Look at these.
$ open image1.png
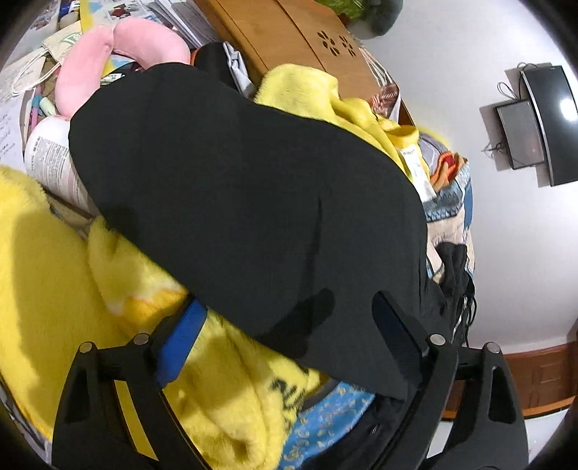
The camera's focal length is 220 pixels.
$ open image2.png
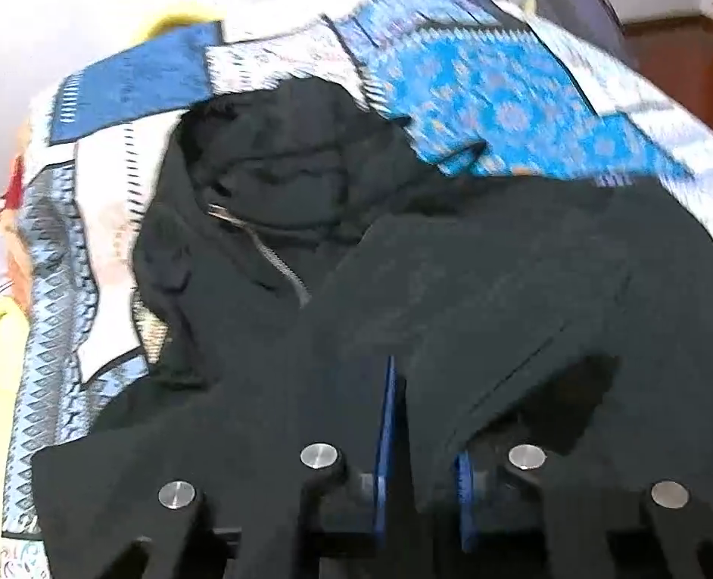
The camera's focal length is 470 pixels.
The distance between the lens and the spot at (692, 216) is 25 cm.
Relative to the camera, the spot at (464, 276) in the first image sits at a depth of 45 cm.
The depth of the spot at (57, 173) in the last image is 41 cm.
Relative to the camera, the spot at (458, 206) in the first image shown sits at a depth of 46 cm.
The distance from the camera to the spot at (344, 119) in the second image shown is 33 cm.
